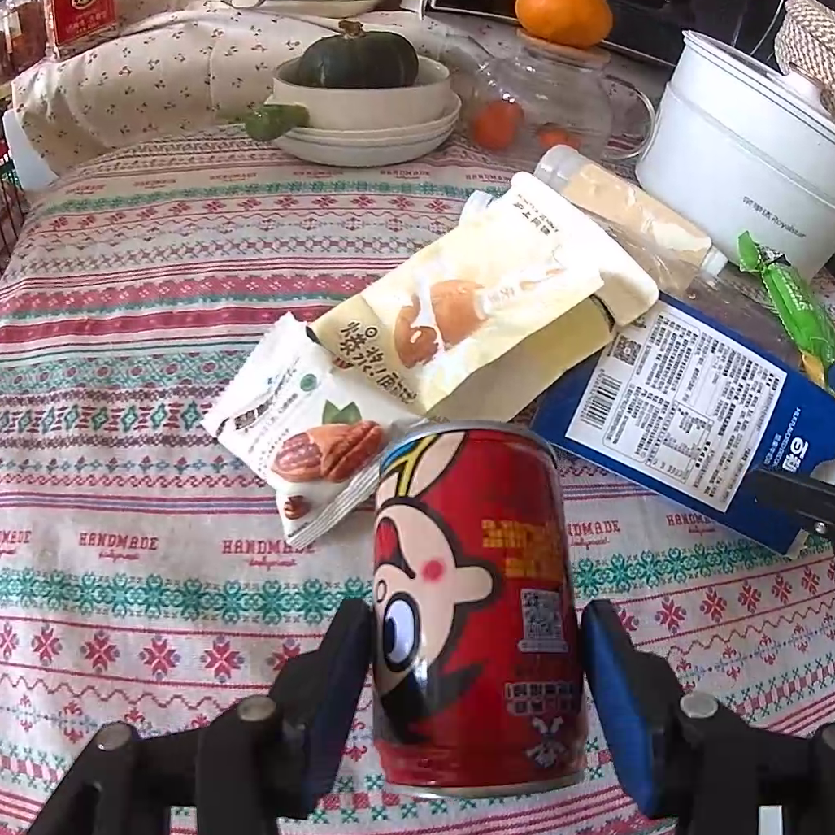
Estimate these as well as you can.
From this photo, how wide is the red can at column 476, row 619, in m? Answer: 0.045 metres
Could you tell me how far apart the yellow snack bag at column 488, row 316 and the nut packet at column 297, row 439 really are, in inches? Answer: 3.8 inches
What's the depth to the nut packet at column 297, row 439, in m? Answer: 0.174 metres
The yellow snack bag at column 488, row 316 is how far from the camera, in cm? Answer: 20.7 centimetres
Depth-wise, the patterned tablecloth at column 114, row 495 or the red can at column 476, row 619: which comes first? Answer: the red can
